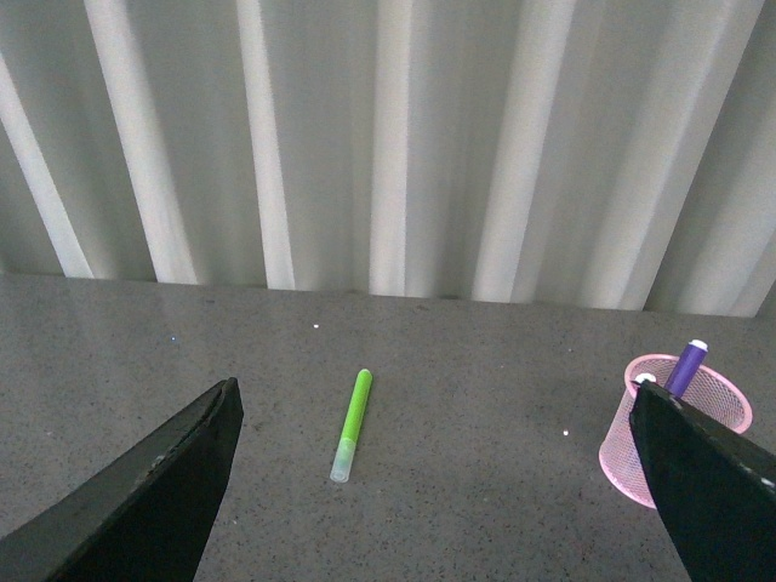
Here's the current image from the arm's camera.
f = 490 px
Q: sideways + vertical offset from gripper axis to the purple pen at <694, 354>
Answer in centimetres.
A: It's 19.4 centimetres right and 12.2 centimetres down.
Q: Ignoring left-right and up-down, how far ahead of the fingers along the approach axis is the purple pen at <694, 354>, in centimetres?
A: I'd say 17.8 centimetres.
